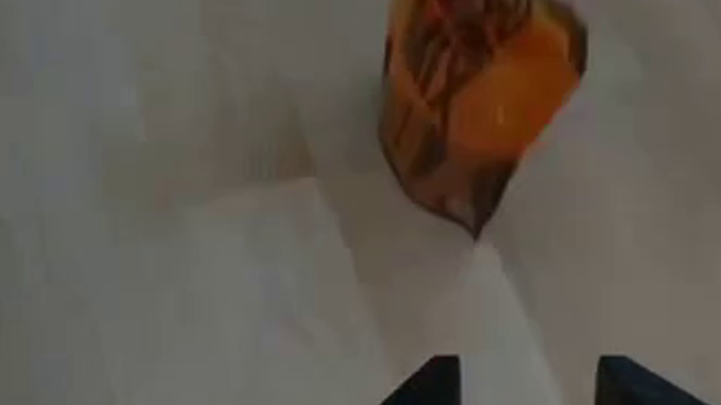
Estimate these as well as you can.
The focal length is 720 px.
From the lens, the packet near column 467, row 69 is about 17.1cm away.
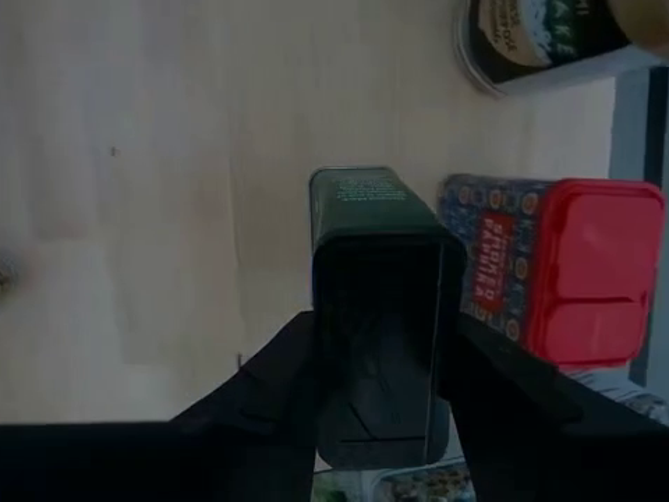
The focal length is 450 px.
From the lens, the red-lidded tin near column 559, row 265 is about 14.4cm away.
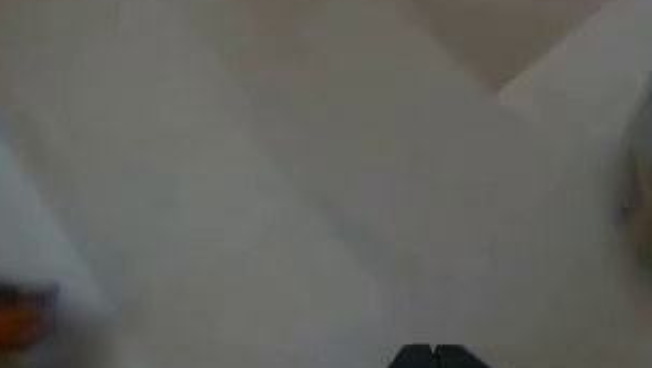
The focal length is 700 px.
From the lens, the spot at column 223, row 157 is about 14.7cm away.
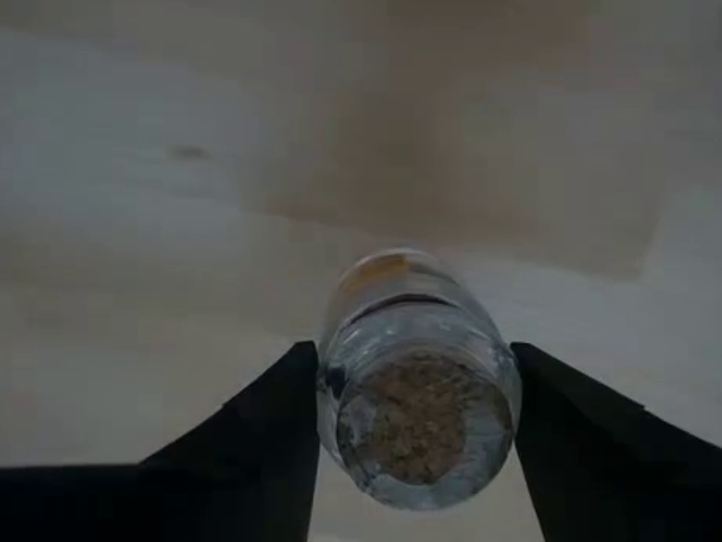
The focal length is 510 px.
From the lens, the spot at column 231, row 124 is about 16.4cm away.
